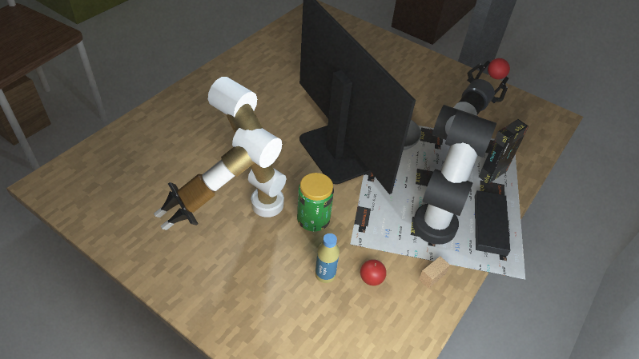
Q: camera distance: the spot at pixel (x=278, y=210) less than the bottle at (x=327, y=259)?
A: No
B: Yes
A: A
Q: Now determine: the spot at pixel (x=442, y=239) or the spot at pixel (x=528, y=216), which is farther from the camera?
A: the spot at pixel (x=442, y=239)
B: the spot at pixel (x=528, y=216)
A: B
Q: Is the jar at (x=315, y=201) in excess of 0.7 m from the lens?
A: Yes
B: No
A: A
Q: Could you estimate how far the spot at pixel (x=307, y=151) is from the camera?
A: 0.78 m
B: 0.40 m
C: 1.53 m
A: C
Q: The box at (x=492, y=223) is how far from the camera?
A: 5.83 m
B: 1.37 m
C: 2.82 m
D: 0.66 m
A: B
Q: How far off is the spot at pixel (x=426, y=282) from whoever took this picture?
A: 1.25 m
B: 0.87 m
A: A
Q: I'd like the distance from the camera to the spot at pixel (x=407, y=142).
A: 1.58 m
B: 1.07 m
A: A
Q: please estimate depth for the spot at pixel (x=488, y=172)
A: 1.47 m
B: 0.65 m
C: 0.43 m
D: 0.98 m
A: A
